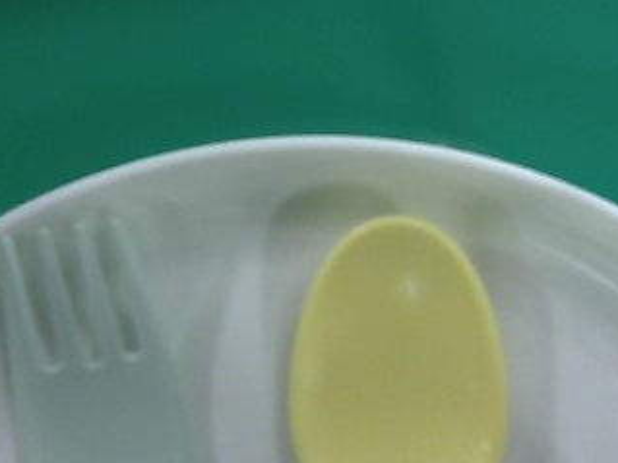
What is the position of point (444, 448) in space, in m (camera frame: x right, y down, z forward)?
(0.024, 0.038, 0.160)

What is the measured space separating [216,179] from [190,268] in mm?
18

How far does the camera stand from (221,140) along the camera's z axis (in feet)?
0.542

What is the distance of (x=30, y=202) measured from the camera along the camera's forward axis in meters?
0.164

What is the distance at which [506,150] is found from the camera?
0.534ft

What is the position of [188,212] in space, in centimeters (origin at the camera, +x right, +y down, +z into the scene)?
(-2.1, -0.4, 16.0)

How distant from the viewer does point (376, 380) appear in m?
0.161

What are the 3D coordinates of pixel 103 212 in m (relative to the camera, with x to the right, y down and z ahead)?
(-0.036, -0.004, 0.160)

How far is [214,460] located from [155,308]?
0.099ft

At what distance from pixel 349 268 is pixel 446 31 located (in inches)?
1.82

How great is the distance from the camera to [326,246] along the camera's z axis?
163 millimetres

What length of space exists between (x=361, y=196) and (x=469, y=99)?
27 millimetres

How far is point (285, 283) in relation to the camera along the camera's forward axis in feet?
0.540

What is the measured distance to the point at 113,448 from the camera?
17.0cm

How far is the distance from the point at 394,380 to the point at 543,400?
0.028 m

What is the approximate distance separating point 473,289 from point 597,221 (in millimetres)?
25

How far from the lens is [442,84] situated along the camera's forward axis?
0.162m

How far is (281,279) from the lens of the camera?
165 millimetres
